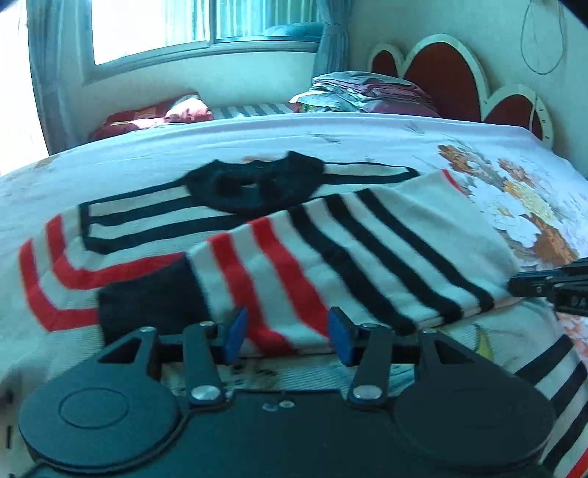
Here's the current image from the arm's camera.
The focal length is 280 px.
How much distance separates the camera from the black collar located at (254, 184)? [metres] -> about 0.287 metres
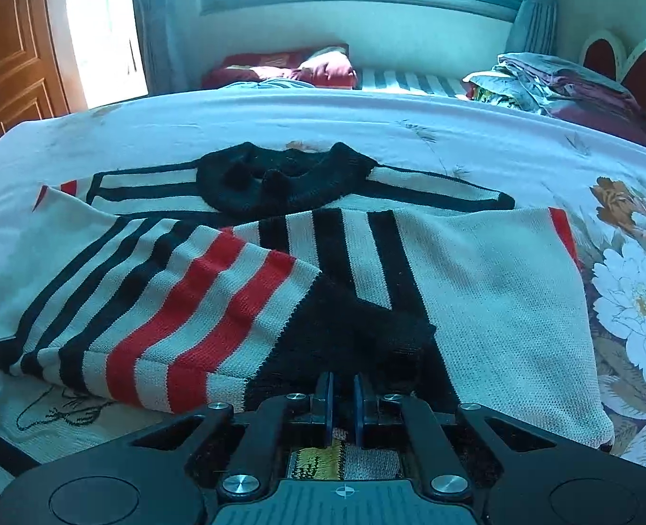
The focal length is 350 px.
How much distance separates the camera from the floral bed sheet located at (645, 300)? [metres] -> about 0.195 metres
